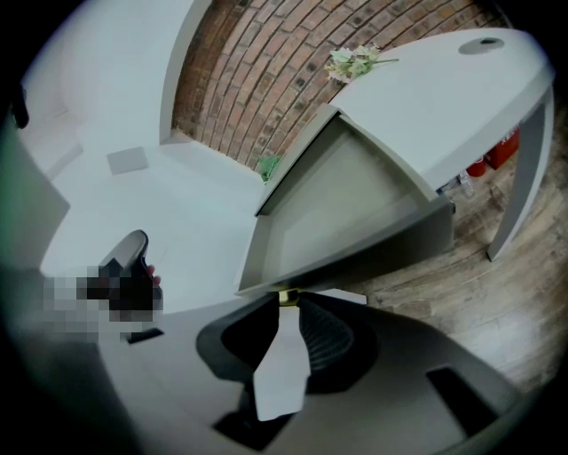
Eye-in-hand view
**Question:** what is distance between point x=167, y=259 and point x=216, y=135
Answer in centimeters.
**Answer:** Approx. 65.6 cm.

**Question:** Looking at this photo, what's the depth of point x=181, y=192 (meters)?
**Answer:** Approx. 0.595 m.

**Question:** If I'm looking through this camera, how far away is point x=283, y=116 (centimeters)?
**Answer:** Approx. 50.3 cm.

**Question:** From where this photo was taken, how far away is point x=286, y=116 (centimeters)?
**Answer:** Approx. 50.1 cm.

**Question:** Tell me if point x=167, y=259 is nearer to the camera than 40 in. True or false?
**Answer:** True.

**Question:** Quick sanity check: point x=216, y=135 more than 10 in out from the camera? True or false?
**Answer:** True.

